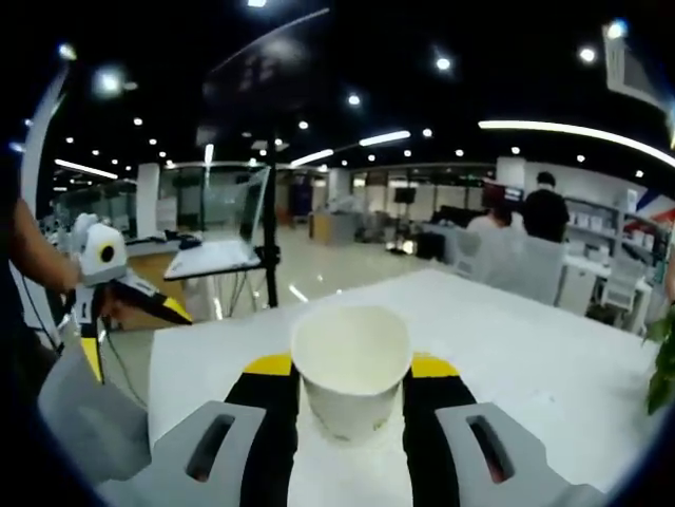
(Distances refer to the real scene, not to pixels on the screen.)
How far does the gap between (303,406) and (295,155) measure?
6.367m

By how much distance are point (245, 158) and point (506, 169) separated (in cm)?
712.4

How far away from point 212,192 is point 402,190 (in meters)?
5.430

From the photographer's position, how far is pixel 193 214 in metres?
5.635

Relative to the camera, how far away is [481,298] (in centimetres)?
75.1

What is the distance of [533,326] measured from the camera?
19.88 inches

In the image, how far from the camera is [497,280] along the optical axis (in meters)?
0.867

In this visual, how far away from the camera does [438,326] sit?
561 mm

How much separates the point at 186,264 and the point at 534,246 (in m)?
1.301

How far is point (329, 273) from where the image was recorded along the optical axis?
364.2 centimetres

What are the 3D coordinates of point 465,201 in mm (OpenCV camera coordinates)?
(2965, -1400, 4968)

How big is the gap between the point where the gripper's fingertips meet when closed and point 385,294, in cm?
66.8

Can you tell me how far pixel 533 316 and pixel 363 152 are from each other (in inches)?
232.06

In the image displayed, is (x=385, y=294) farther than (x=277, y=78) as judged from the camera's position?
Yes

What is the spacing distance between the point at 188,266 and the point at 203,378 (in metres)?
0.318

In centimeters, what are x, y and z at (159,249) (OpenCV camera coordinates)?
(-148.4, -5.5, 129.9)

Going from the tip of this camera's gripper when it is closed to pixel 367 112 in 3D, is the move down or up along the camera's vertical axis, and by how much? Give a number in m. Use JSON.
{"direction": "up", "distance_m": 2.724}

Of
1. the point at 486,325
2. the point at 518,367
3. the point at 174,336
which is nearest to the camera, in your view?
the point at 518,367

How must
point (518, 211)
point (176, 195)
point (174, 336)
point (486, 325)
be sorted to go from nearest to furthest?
point (174, 336) → point (486, 325) → point (518, 211) → point (176, 195)

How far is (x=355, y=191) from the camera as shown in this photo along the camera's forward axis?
19.787 feet

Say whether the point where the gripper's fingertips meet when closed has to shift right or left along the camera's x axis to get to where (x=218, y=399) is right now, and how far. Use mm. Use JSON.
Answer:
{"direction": "left", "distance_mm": 226}

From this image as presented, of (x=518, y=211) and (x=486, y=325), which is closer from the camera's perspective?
(x=486, y=325)

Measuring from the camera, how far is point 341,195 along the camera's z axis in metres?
6.019

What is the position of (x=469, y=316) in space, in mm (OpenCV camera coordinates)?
(384, 188, 614)

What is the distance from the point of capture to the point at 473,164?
4665 mm

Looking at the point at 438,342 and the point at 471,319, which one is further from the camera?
the point at 471,319

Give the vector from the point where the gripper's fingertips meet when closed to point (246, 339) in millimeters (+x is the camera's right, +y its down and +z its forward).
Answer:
(-247, 137, 328)
